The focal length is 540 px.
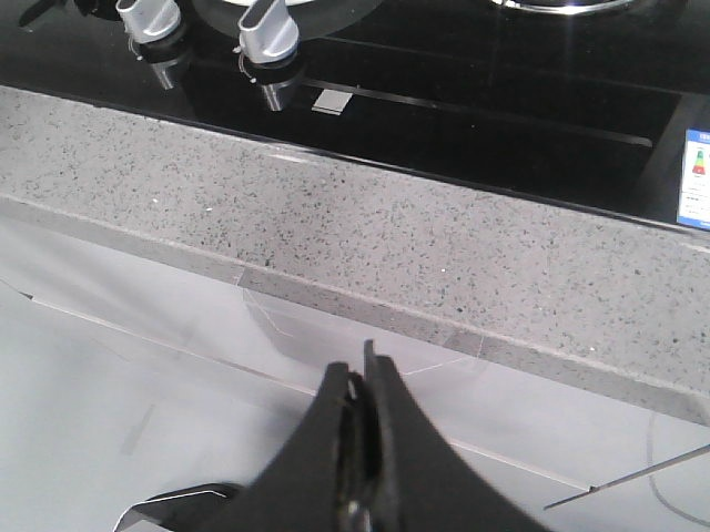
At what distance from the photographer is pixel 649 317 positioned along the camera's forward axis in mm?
251

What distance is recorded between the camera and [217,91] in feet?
1.209

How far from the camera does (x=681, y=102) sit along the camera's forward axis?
0.306 m

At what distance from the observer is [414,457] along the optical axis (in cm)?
7.7

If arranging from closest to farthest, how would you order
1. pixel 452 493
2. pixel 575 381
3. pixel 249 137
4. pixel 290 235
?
1. pixel 452 493
2. pixel 575 381
3. pixel 290 235
4. pixel 249 137

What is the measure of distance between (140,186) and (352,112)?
140 mm

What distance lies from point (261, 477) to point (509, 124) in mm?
282

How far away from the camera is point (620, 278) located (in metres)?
0.262

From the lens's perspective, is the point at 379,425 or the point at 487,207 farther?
the point at 487,207

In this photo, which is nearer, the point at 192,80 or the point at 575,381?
the point at 575,381

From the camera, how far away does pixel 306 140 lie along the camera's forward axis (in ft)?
1.095

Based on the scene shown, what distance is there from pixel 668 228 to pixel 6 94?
45.5cm

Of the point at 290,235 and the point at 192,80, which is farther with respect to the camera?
the point at 192,80

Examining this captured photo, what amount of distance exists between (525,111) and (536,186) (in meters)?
0.054

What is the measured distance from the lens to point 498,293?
10.57 inches

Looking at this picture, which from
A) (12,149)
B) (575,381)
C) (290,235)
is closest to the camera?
(575,381)

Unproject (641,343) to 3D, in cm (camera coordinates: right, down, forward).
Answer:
(12.7, 4.0, 24.6)

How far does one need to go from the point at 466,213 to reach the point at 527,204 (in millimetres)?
32

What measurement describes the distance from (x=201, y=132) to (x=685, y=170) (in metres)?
0.281

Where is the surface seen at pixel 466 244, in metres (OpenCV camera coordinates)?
(0.056, -0.005, 0.284)

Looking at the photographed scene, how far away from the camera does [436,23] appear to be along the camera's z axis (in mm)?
365

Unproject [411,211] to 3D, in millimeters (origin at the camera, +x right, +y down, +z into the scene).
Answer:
(29, -24, 300)

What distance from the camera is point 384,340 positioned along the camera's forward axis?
300 millimetres
